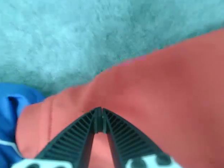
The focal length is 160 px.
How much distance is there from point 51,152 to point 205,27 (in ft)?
0.508

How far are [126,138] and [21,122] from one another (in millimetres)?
93

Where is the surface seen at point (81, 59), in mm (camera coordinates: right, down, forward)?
(-30, -24, 159)

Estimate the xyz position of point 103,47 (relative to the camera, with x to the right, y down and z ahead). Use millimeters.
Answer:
(-9, -35, 155)

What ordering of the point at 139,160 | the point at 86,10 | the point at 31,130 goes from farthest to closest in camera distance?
the point at 86,10 → the point at 31,130 → the point at 139,160

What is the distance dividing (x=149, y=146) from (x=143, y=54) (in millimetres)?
91

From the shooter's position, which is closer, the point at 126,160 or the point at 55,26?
the point at 126,160

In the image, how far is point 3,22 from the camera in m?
0.162

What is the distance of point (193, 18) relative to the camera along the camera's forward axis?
0.474ft

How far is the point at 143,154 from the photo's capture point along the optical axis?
0.081 m

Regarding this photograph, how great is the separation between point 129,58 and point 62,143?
0.318 feet

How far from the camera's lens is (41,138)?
0.413 ft

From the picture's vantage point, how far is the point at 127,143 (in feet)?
0.294

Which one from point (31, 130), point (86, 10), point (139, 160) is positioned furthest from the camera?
point (86, 10)

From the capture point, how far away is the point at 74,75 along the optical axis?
6.35 inches

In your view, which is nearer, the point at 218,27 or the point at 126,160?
the point at 126,160

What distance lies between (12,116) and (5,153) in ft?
0.096

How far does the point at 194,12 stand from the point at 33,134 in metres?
0.172

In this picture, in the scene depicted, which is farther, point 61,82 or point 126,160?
point 61,82

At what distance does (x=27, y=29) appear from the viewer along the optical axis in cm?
16.1

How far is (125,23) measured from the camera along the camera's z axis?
0.494ft

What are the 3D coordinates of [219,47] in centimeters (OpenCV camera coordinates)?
(9.0, -3.0, 13.5)

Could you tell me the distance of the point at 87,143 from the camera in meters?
0.097
